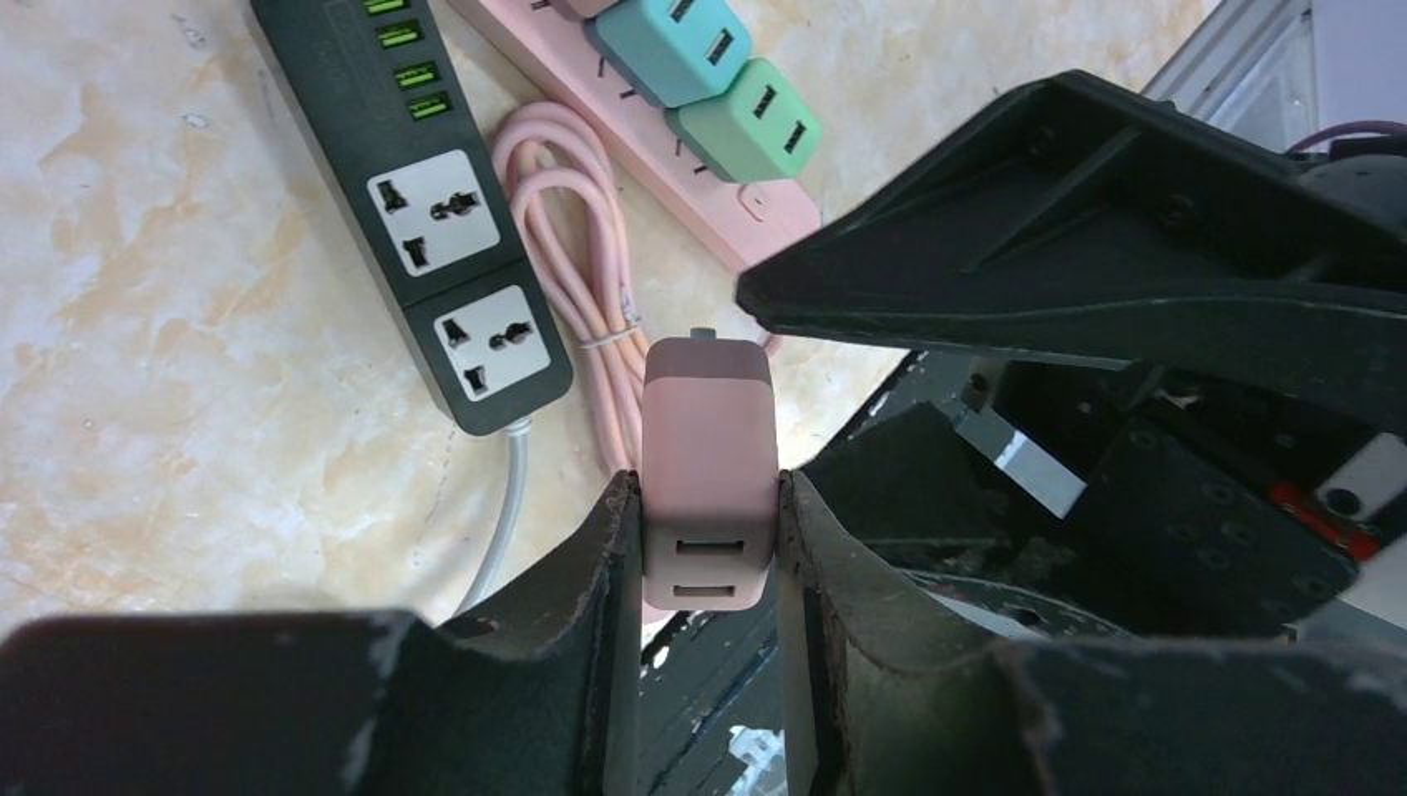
Which has less clearance from the photo's top edge, the pink power strip or the pink two-tone plug?
the pink power strip
Suppose you skip the pink two-tone plug except when it is farther from the camera than the pink power strip. Do you skip the pink two-tone plug?
yes
Which has less clearance from the photo's top edge, the green adapter at <749, 118> or the pink two-tone plug?
the green adapter
